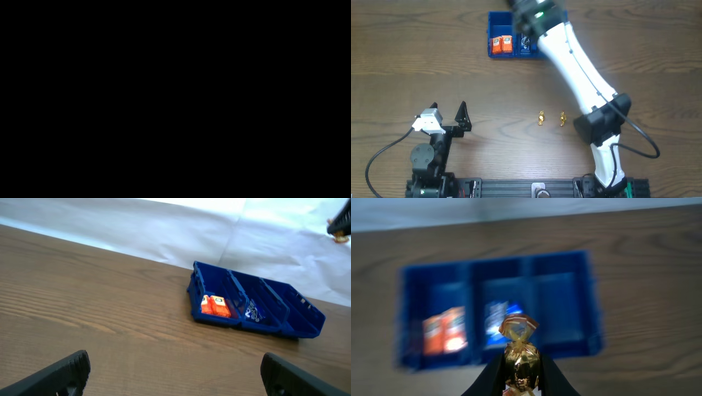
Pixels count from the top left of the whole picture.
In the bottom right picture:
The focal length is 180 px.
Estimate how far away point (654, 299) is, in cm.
35.8
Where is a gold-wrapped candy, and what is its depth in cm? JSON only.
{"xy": [518, 335], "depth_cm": 8.8}
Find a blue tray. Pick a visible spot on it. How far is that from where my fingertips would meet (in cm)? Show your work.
Where the fingertips would meet: pixel (526, 354), depth ≈ 9.9 cm
Blue tray: pixel (592, 302), depth ≈ 27.9 cm
Ahead = object depth - fingertip depth = 27.9 - 9.9 = 18.0 cm
Right of the fingertips ≈ 10.3 cm
Down from the fingertips ≈ -2.4 cm
Total distance = sqrt(ahead^2 + right^2 + down^2) = sqrt(18.0^2 + 10.3^2 + (-2.4)^2) = 20.9 cm
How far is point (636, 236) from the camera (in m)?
0.39
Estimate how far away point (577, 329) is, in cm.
33.9
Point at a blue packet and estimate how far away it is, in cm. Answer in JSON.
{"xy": [494, 317], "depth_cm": 33.9}
